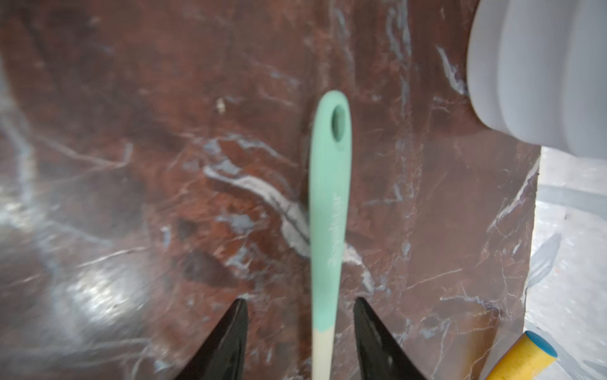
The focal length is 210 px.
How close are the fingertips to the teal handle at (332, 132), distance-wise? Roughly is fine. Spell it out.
Seven centimetres

